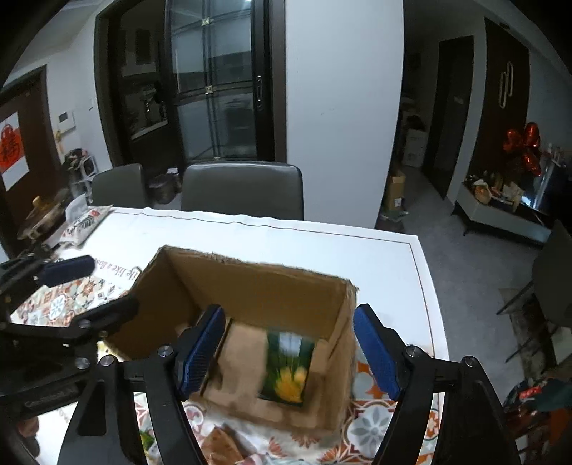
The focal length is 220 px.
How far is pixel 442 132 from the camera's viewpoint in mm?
2047

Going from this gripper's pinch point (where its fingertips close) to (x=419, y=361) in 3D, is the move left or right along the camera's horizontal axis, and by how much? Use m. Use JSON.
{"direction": "right", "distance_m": 0.048}

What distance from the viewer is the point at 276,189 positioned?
0.56 meters

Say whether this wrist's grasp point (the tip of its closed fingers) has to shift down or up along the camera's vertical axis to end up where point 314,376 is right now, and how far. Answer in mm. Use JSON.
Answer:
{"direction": "down", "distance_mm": 140}

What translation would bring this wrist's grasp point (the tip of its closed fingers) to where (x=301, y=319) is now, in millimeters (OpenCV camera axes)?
(15, 57, 144)

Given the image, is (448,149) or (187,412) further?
(448,149)

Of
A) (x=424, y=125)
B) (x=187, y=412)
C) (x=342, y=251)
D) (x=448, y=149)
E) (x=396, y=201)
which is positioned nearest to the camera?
(x=187, y=412)

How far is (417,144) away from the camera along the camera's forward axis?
8.416 feet

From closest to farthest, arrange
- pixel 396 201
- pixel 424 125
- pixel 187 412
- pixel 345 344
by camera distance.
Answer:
pixel 345 344 < pixel 187 412 < pixel 396 201 < pixel 424 125

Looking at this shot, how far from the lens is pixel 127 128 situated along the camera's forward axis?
1.35m

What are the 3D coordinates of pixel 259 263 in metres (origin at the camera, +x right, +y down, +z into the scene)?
(-0.031, 0.018, 0.226)

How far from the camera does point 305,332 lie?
296 mm

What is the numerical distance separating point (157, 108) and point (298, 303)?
128.78 inches

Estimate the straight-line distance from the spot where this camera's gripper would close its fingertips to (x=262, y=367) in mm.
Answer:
199

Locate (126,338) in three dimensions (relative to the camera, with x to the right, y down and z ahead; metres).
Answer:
(-0.182, 0.102, 0.179)

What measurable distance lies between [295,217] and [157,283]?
1.292 ft

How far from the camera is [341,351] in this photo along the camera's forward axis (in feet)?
0.64

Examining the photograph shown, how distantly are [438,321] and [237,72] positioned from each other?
142.6 centimetres

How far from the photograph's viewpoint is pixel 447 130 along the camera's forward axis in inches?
74.87

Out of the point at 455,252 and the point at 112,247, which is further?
the point at 455,252

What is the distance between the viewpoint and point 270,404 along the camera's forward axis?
0.23 metres

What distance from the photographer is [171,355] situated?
7.3 centimetres

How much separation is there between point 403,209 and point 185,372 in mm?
1654

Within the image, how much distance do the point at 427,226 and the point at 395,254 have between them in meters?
1.63

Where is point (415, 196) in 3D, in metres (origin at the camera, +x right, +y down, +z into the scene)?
(1.382, -0.544, 2.098)

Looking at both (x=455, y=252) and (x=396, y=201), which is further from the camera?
(x=455, y=252)

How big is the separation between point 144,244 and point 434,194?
277.6cm
